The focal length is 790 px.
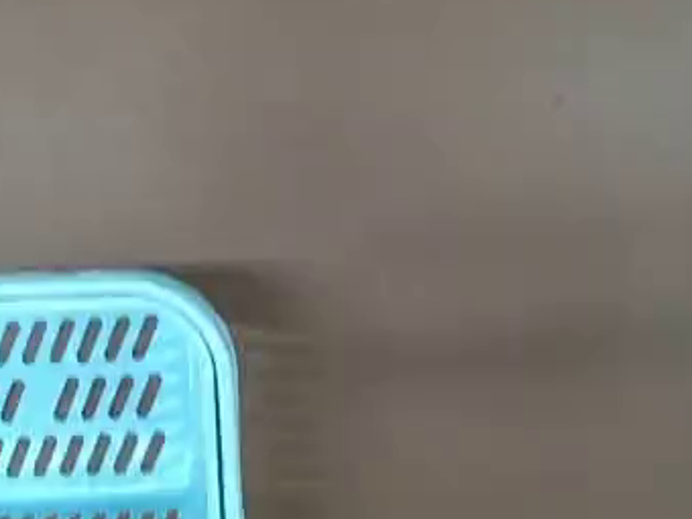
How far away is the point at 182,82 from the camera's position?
0.589 meters

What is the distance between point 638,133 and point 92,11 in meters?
0.417

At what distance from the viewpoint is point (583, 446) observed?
0.654 meters

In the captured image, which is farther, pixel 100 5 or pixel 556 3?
pixel 556 3

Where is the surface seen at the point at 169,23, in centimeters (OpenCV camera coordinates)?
(-13.1, -17.5, 58.3)

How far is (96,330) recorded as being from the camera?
59.8 centimetres

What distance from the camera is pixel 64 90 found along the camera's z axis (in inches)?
22.78

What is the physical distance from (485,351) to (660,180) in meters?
0.183

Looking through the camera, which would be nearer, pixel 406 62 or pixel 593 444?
pixel 406 62

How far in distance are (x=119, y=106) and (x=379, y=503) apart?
1.229ft

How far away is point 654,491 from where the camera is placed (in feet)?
2.180

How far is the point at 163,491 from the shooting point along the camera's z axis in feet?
2.008

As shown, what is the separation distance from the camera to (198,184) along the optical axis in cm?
59.7

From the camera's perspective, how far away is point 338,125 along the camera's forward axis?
606 mm

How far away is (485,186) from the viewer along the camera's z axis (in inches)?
24.53

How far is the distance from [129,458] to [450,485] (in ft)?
0.854

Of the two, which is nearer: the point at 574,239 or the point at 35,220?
the point at 35,220

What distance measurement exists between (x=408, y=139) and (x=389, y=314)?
134 mm

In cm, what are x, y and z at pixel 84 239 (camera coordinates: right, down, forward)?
(-20.2, -1.6, 59.1)

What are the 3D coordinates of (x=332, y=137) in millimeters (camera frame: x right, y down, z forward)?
(-12, -91, 606)

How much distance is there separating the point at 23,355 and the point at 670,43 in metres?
0.543
